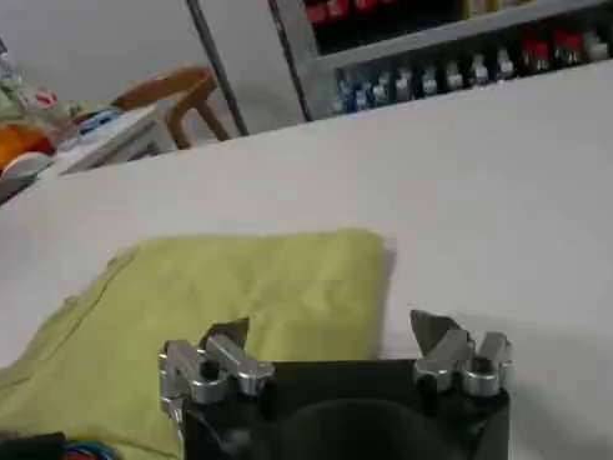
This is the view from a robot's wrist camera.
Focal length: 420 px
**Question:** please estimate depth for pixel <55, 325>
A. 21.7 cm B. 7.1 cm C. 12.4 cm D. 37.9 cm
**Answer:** D.

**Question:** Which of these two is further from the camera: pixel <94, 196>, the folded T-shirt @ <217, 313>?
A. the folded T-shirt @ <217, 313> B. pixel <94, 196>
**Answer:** B.

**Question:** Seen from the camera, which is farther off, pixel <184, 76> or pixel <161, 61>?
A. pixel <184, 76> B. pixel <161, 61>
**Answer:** B.

